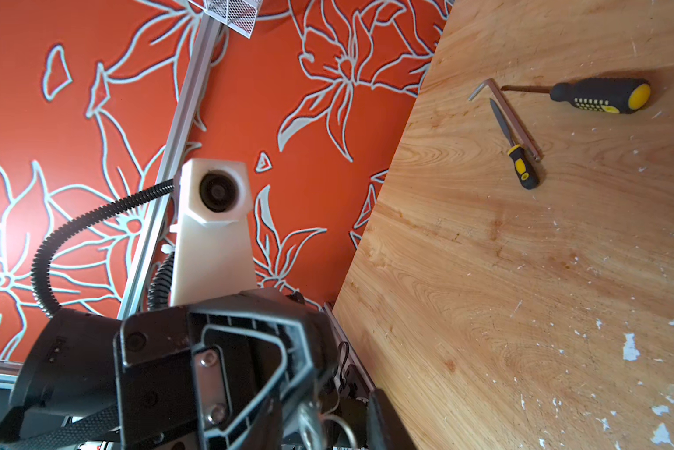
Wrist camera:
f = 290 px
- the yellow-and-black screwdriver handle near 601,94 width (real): 3 centimeters.
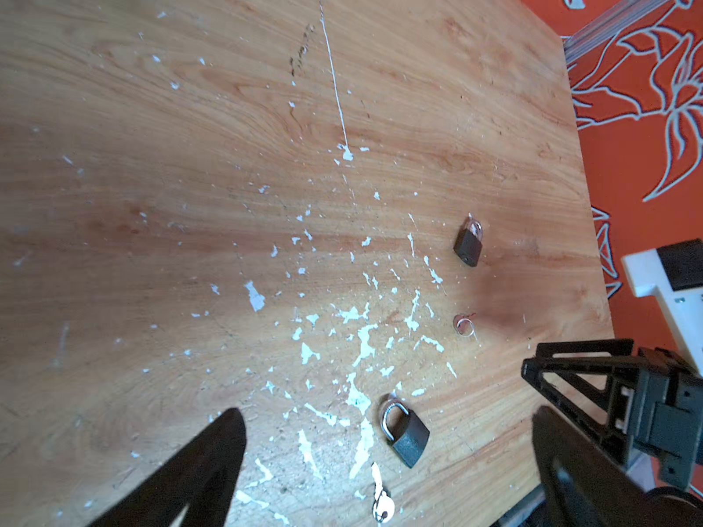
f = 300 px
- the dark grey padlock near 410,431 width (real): 3 centimeters.
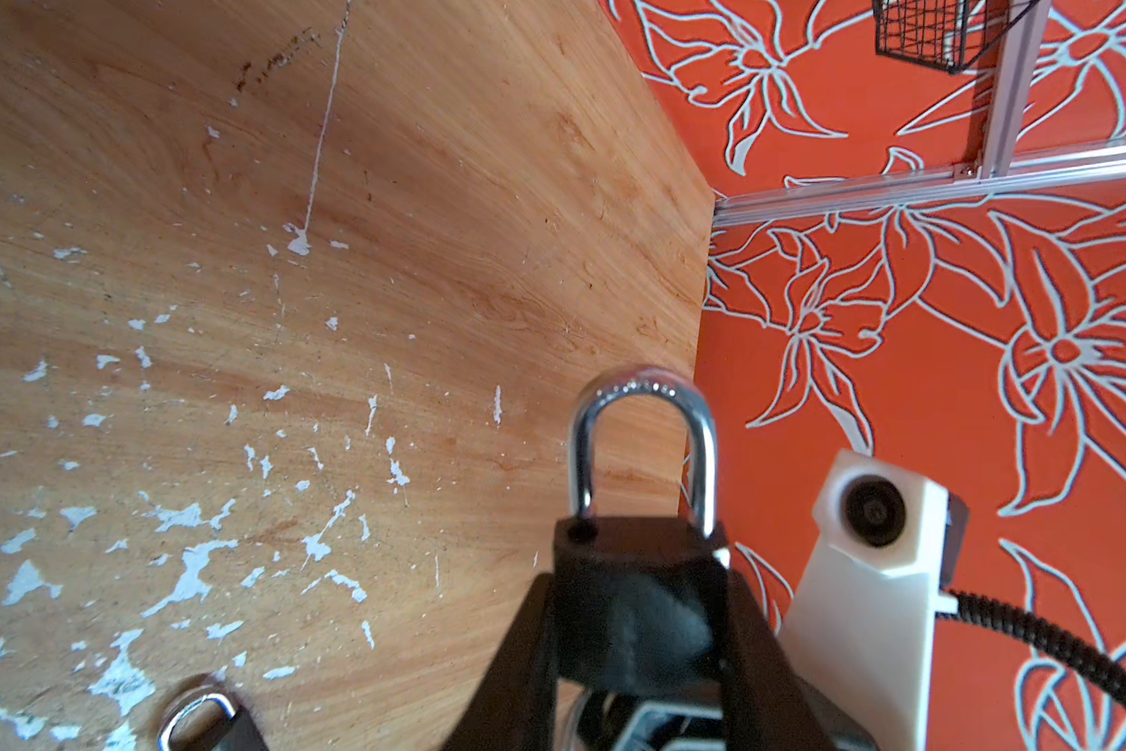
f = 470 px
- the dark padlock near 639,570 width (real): 3 centimeters.
